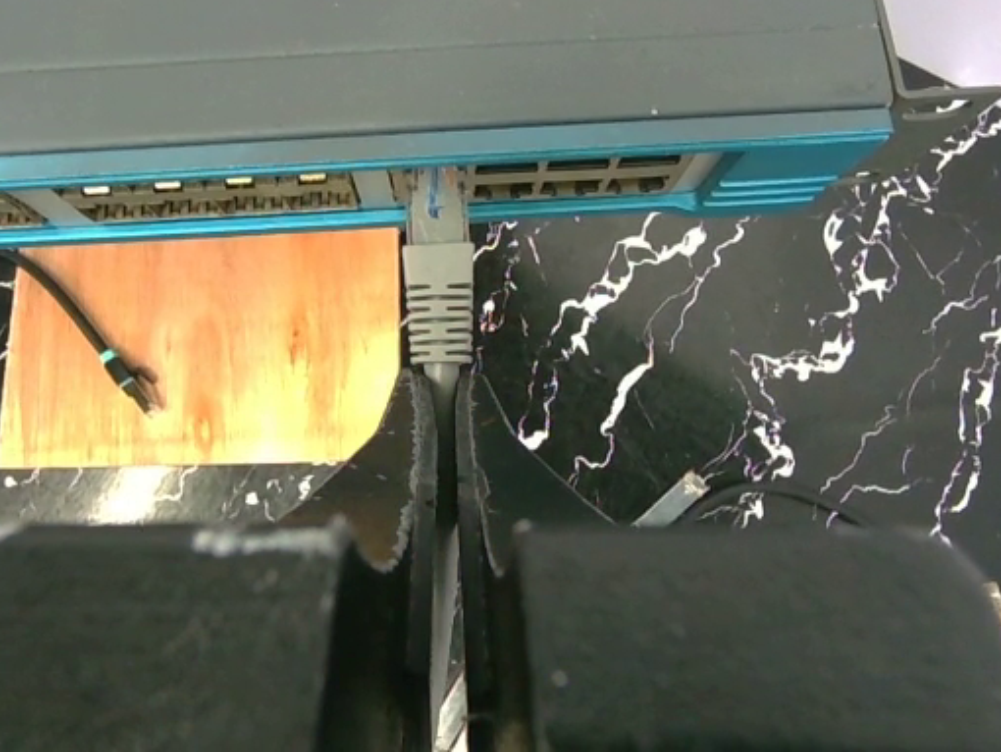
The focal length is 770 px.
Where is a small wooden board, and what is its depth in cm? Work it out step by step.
Location: (263, 334)
Edge pixels: (8, 353), (396, 344)
Apparent size = sqrt((396 - 8)^2 + (353 - 344)^2) = 388 px
True size: about 22.0 cm
Distance from the camera = focal length * true size / apparent size = 770 * 22.0 / 388 = 43.7 cm
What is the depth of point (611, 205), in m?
0.168
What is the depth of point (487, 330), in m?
0.453
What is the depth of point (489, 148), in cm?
13.3
